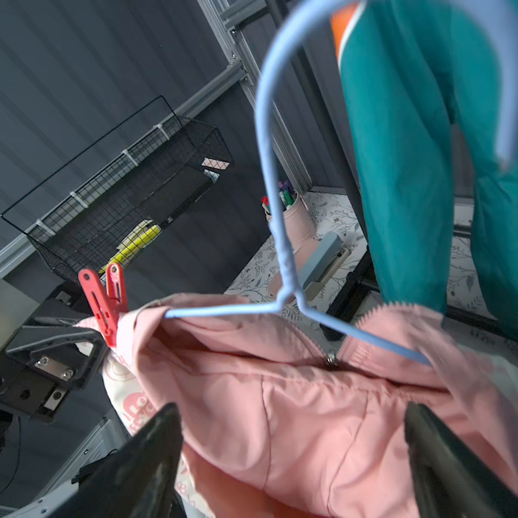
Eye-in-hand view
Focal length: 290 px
My fingers vs the red clothespin: how far apart, left to right? (Unit: m) Return JSON. Use signs: + is right. -> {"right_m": -0.135}
Compute the distance along the gripper's forward axis from the finger tips to the red clothespin. (Unit: m) Return JSON. -> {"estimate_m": 0.104}
